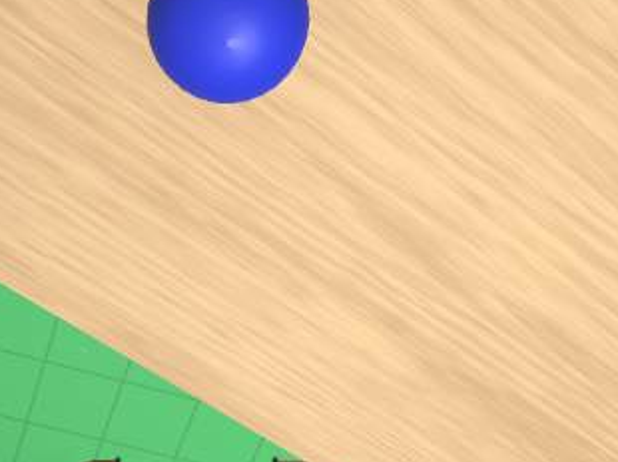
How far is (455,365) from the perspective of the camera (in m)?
0.510

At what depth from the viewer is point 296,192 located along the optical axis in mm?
450

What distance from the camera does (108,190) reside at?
1.430 ft

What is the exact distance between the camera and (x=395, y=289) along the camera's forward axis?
0.483 meters

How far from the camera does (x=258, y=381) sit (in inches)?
19.66

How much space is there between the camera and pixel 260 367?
495 mm

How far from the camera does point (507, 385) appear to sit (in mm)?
521
